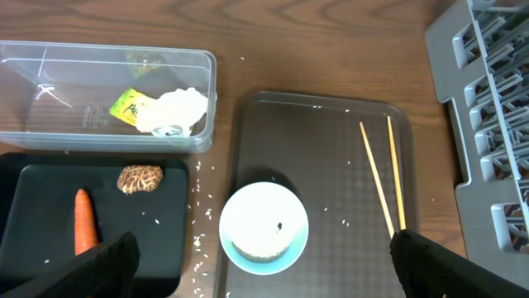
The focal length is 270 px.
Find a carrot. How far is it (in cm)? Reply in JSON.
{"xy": [85, 224], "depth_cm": 36.7}
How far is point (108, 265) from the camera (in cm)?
7.7
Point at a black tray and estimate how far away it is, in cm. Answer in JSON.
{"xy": [43, 179], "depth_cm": 39.7}
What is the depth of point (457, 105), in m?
0.446
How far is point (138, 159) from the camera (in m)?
0.403
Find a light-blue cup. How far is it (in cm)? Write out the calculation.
Location: (261, 190)
Opposite edges: (263, 182), (263, 274)
Size in the image = 274 - 182 = 92 px
Physical size ~ 12.1 cm
Depth = focal length * physical size / size in the image = 270 * 12.1 / 92 = 35.5 cm
